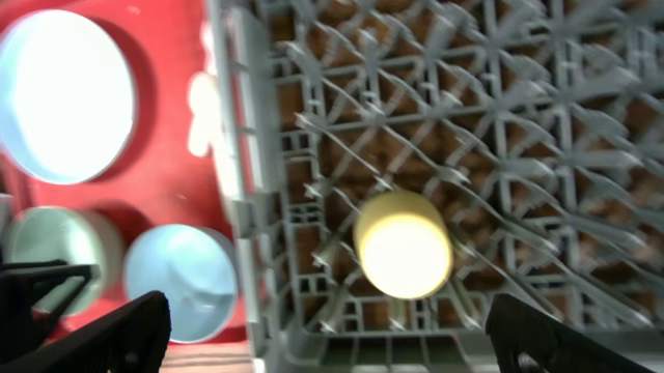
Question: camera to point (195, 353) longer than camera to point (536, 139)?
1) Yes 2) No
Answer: 1

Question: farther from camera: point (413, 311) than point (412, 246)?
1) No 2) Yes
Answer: 2

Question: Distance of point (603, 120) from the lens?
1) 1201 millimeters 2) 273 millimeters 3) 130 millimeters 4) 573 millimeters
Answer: 2

